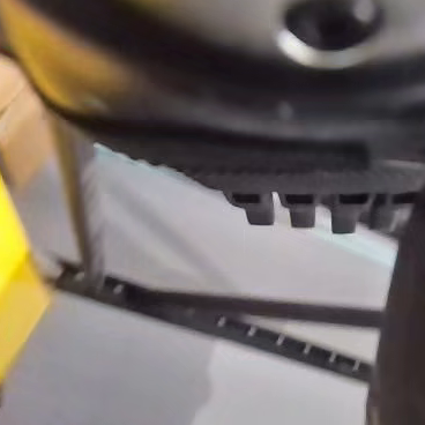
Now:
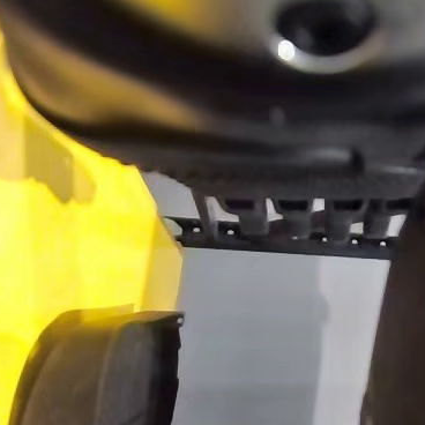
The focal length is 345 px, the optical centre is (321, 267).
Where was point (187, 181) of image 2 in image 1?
on the gripper
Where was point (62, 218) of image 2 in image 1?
out of view
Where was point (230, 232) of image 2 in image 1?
[118, 288]
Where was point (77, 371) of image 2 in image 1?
out of view
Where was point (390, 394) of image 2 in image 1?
on the gripper
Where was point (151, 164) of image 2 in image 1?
on the gripper
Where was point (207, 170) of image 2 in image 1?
on the gripper
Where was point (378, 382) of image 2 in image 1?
on the gripper
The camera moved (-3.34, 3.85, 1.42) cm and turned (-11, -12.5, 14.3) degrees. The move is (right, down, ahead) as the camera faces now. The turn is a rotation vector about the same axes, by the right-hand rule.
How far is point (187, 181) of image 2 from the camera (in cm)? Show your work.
Match in image 1: it moves with the camera, so can't triangulate
Depth by eye ≈ 6.9 cm
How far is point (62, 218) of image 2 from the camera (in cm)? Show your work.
Match in image 1: out of view, so can't triangulate
Depth by eye ≈ 21.3 cm
